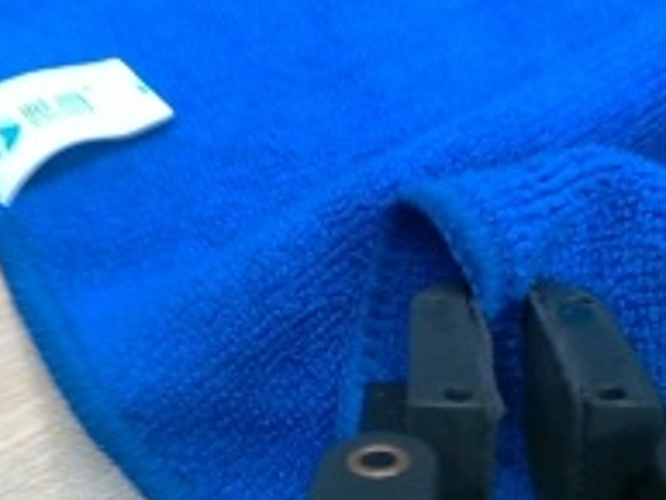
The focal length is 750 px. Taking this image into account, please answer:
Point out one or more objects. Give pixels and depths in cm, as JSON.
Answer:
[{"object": "cloth", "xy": [657, 232], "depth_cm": 10.7}, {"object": "white label", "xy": [60, 115], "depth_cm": 14.6}]

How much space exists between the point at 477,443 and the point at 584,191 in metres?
0.051

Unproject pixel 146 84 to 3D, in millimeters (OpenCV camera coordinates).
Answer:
(-36, -33, 155)

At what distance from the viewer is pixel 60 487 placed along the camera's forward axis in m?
0.114

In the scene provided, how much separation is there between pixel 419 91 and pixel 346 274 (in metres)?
0.065

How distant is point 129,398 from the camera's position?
0.098 meters

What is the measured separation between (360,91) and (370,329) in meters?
0.069

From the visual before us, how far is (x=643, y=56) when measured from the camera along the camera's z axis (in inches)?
5.71

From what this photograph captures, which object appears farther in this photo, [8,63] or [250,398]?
[8,63]

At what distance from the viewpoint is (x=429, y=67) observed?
0.530 ft

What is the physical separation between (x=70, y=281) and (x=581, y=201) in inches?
3.32

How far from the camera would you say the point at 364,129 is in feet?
0.498

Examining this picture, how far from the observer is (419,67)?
0.530ft

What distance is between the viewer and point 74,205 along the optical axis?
0.455 feet

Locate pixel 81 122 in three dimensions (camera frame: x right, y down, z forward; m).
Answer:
(-0.046, -0.023, 0.147)

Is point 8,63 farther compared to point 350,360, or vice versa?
point 8,63

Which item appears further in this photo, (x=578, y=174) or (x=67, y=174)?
(x=67, y=174)

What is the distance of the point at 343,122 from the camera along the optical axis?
0.500ft
